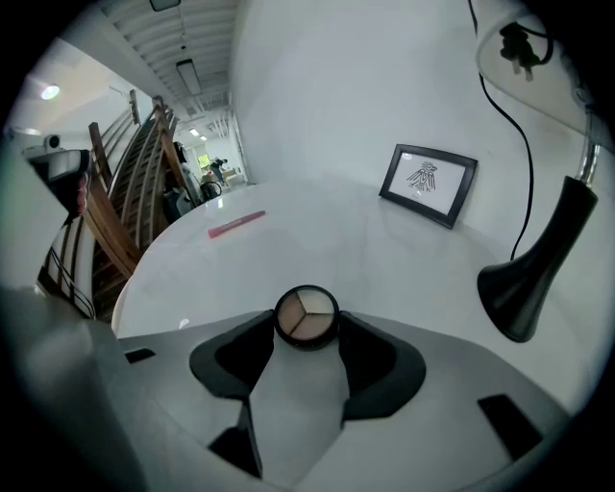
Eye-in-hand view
1. Based on this photo, what's the distance between the spot at (317, 339) and the spot at (332, 269), in centimeters? Format: JSON
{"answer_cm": 7.8}
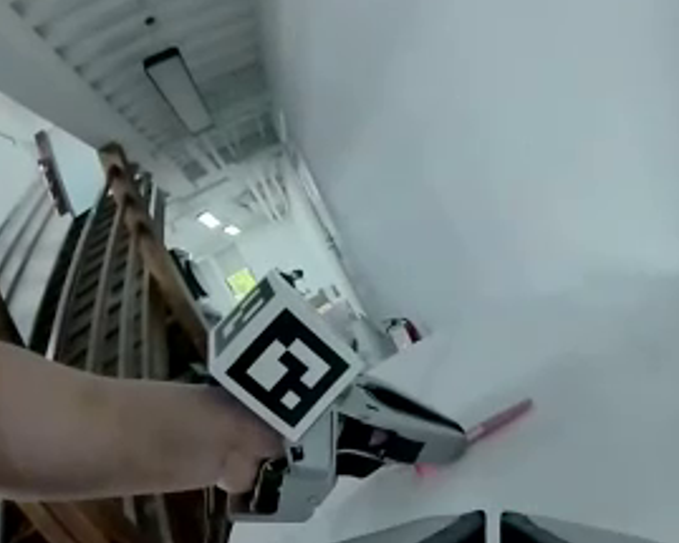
2. Based on this photo, what's the distance between the stick at (498, 420) and the spot at (367, 117), in centimeters? Format: JSON
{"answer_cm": 115.7}
